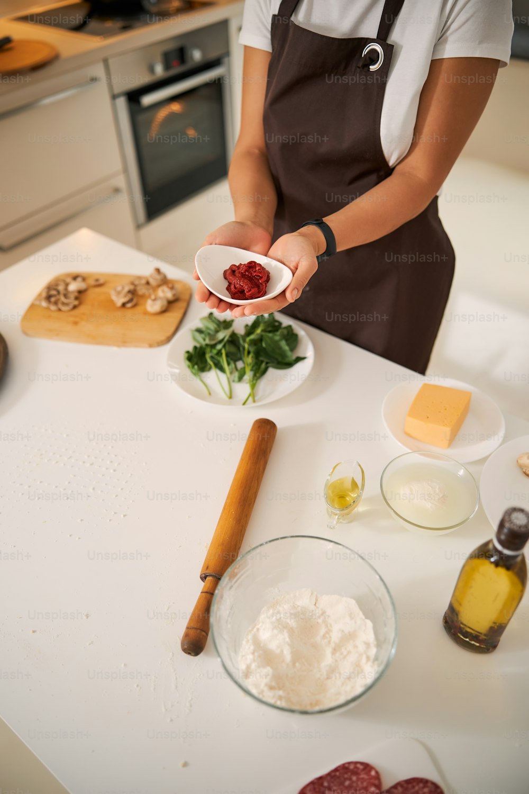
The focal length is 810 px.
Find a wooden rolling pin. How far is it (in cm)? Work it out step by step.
Position in the image: (229, 529)
Edges: (188, 652), (267, 419)
Apparent span = sqrt((267 - 188)^2 + (652 - 419)^2) = 246 px
Physical span: about 31.0 cm
Depth = focal length * physical span / apparent span = 810 * 31.0 / 246 = 102.1 cm
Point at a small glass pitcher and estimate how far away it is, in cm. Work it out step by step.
Position in the image: (343, 492)
Edges: (333, 529), (352, 460)
Apparent span = sqrt((352 - 333)^2 + (529 - 460)^2) = 72 px
Physical span: about 9.2 cm
Depth = focal length * physical span / apparent span = 810 * 9.2 / 72 = 103.5 cm
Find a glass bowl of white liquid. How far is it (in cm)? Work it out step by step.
Position in the image: (429, 492)
Edges: (381, 476), (476, 509)
Apparent span = sqrt((476 - 381)^2 + (509 - 476)^2) = 101 px
Physical span: about 13.0 cm
Depth = focal length * physical span / apparent span = 810 * 13.0 / 101 = 104.3 cm
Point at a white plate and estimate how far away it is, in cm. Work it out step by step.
Position in the image: (240, 391)
Edges: (169, 371), (311, 368)
Apparent span = sqrt((311 - 169)^2 + (371 - 368)^2) = 142 px
Physical span: about 21.9 cm
Depth = focal length * physical span / apparent span = 810 * 21.9 / 142 = 124.9 cm
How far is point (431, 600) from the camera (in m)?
0.962
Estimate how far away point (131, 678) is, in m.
0.910
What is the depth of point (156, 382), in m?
1.253
